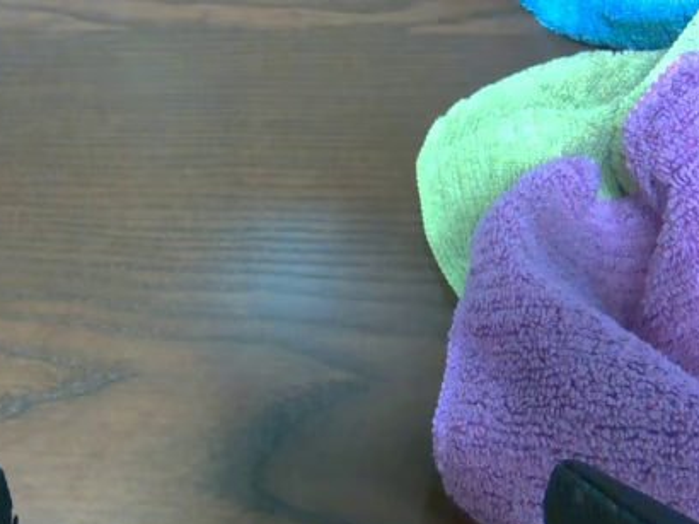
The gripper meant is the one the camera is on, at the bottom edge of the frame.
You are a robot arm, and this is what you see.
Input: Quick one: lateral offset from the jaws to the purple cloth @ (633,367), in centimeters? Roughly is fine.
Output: 8 cm right.
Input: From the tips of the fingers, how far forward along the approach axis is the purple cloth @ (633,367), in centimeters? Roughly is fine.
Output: 3 cm.
